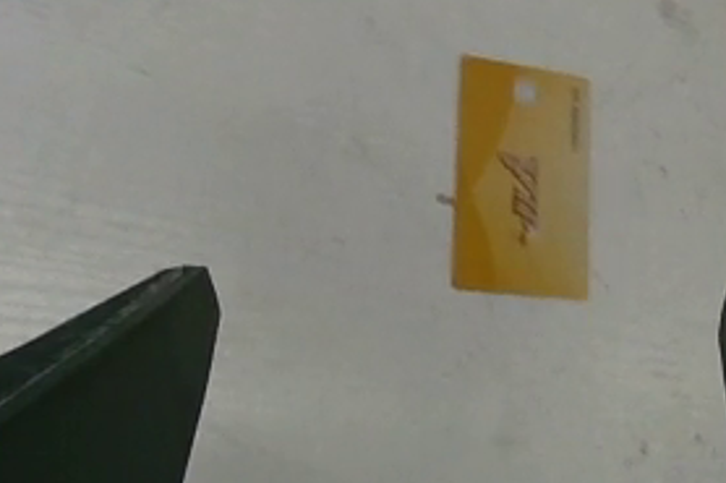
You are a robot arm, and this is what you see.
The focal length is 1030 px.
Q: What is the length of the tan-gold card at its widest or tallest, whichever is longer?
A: 8.3 cm
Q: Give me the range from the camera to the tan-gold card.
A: 37.6 cm
